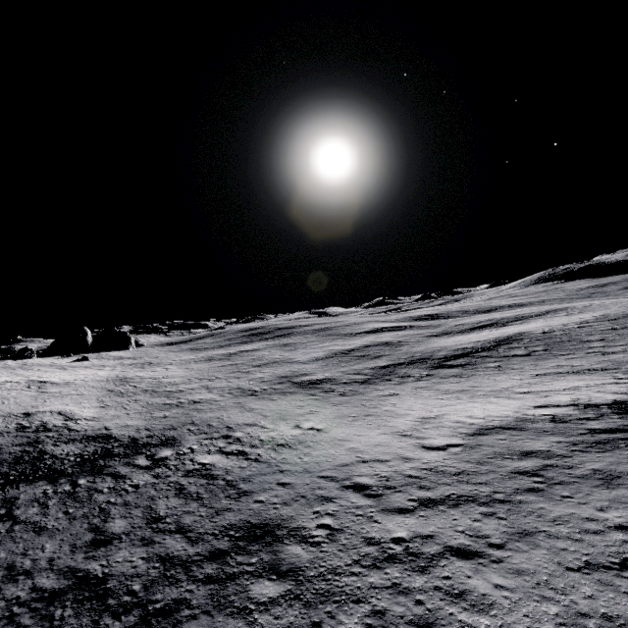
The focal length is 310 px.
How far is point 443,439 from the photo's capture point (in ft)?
53.4

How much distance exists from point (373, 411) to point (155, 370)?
42.2 meters

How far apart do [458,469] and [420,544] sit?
182 inches

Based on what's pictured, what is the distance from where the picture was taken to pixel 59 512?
14.7 meters

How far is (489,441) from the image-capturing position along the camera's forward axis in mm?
15281

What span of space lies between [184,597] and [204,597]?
65 cm

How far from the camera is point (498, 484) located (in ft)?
38.8

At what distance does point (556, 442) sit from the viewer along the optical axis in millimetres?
14188

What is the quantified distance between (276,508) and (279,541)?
1833 millimetres

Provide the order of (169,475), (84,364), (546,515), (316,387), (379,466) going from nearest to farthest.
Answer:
(546,515), (379,466), (169,475), (316,387), (84,364)

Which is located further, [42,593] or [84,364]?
[84,364]

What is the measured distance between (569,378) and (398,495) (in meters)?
17.6

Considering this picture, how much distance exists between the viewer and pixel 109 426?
25.1m

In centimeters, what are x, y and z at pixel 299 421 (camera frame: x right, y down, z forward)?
(-100, 757, 2212)

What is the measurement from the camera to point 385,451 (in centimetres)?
1588

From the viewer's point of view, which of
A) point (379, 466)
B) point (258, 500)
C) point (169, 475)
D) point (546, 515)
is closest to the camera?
point (546, 515)

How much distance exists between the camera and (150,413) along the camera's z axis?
90.2 ft

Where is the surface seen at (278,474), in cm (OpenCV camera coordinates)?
(-175, 785, 1537)

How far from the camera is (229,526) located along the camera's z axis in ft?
39.7

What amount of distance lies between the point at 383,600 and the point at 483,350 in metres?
30.3

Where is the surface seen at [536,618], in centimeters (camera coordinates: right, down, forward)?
(494, 677, 698)

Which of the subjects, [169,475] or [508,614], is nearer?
[508,614]

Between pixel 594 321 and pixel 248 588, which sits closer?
pixel 248 588
